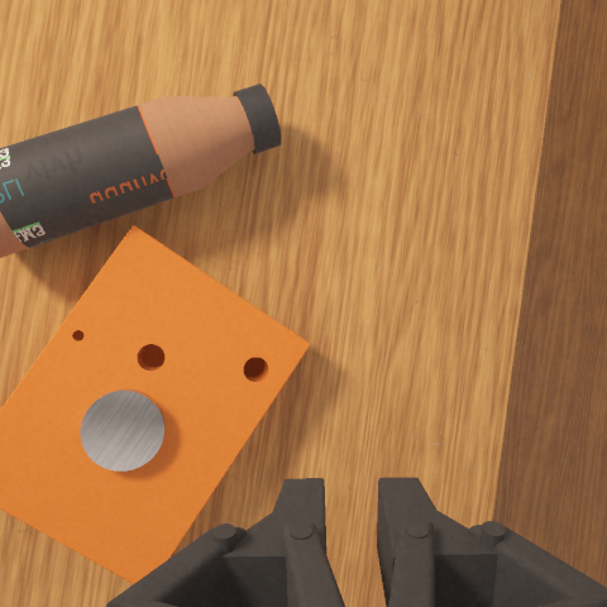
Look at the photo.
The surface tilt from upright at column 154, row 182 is 42°.
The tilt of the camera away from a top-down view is 9°.
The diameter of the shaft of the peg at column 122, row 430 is 0.036 m.
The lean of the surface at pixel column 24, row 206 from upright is 64°.
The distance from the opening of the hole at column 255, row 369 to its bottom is 0.021 m.
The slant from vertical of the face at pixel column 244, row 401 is 90°.
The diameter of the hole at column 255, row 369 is 0.012 m.
